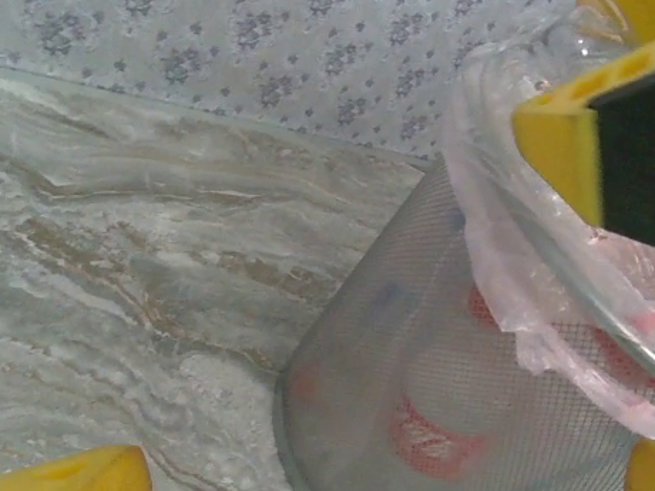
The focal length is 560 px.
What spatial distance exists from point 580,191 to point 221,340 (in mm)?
363

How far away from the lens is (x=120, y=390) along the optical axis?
391 mm

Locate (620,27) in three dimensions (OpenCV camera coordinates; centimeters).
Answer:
(11.4, -8.5, 21.0)

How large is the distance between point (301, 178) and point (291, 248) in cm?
11.9

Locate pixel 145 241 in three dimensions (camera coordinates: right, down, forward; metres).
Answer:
(-0.152, -0.003, 0.486)

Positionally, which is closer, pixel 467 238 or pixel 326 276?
pixel 467 238

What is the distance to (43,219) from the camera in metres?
0.45

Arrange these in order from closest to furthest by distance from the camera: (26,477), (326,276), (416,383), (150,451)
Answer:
1. (26,477)
2. (416,383)
3. (150,451)
4. (326,276)

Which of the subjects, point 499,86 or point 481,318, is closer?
point 499,86

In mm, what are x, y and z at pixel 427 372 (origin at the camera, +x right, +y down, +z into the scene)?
(55, 69, 300)

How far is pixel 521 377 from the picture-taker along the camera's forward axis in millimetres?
254

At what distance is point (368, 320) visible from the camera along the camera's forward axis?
35.0 cm

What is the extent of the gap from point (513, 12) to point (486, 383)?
0.60 metres

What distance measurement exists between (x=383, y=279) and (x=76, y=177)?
0.30 meters

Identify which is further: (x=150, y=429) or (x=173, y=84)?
(x=173, y=84)

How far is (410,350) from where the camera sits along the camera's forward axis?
31.1 centimetres

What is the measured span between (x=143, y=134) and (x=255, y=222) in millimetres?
140

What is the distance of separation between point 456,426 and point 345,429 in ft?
0.30

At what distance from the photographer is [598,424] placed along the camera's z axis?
23.8 cm

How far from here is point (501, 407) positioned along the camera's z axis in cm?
26.7

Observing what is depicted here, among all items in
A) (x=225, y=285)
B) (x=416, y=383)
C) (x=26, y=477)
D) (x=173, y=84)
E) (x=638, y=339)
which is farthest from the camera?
(x=173, y=84)

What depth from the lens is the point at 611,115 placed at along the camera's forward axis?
4.85 inches

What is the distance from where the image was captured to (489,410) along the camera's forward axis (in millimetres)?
272
